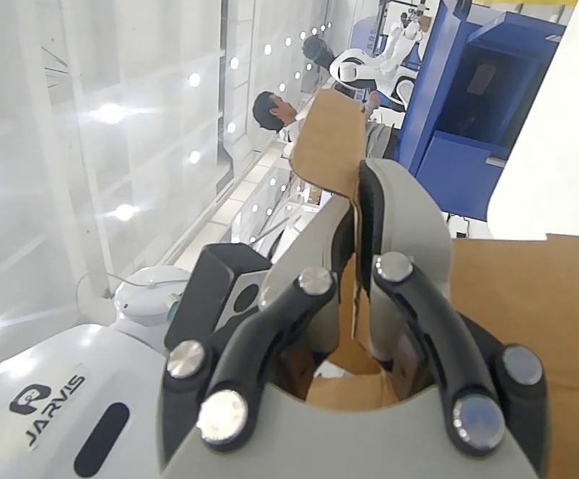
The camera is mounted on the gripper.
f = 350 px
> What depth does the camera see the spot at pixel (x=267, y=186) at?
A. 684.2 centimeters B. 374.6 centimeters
A
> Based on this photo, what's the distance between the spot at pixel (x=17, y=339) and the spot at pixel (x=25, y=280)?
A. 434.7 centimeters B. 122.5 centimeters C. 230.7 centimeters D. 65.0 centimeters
D
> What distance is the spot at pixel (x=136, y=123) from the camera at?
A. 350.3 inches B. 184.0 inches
B
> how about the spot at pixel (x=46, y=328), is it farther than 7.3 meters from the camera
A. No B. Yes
A
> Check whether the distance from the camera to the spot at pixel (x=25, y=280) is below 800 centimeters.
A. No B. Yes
B
